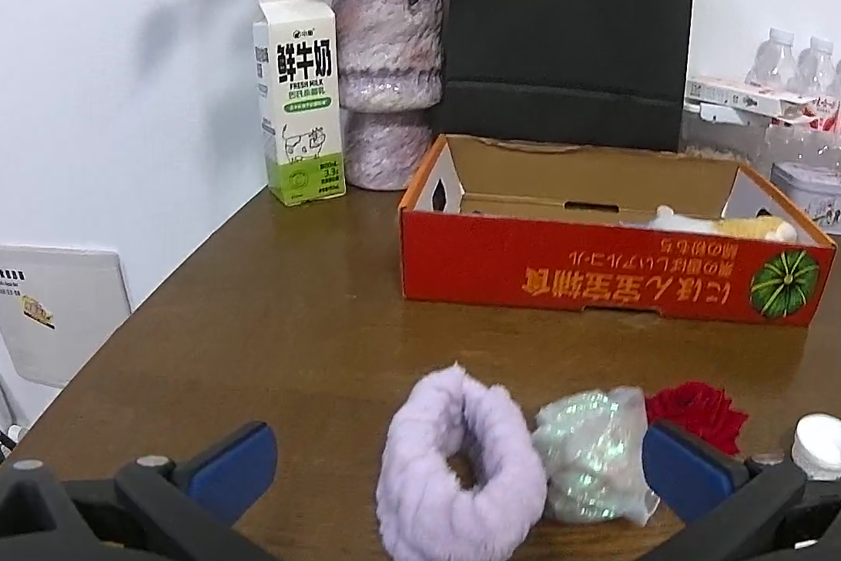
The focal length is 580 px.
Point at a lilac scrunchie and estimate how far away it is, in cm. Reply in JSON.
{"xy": [460, 492], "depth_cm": 20.1}
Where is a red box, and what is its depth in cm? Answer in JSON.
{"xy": [610, 270], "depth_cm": 39.4}
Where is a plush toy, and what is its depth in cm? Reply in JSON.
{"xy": [725, 224], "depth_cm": 40.9}
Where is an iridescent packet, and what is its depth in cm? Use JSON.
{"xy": [591, 457], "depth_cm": 21.8}
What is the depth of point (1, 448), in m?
0.633
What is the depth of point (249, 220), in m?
0.563
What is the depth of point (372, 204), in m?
0.600
